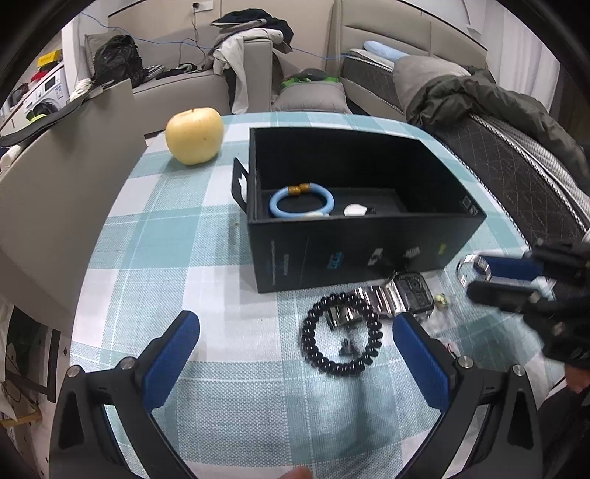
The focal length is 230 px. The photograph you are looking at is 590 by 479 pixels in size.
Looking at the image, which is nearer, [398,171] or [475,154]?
[398,171]

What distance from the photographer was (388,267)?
0.16 m

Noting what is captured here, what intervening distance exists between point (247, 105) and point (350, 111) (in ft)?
2.01

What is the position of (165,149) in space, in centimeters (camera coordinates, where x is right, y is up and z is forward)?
(-20.4, 16.1, 28.9)

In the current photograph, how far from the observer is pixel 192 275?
16.4 centimetres

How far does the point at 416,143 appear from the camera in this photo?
193 mm

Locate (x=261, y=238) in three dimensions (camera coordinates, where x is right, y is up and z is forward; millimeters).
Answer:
(-16, 6, 111)

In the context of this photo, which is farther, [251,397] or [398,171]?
[398,171]

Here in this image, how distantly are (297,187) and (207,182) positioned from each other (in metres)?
0.10

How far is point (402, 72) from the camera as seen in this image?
0.63 meters

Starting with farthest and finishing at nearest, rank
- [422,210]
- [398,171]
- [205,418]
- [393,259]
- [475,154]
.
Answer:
[475,154]
[398,171]
[422,210]
[393,259]
[205,418]

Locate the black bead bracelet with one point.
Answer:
(340,335)

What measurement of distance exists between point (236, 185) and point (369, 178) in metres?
0.15

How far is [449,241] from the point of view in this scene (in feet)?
0.47

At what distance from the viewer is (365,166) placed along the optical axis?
21.5cm

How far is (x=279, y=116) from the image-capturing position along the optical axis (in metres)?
0.37

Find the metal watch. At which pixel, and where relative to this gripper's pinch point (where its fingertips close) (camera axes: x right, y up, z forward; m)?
(390, 299), offset (0.067, 0.002, 0.014)

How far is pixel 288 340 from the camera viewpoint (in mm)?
140

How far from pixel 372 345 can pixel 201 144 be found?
10.07 inches
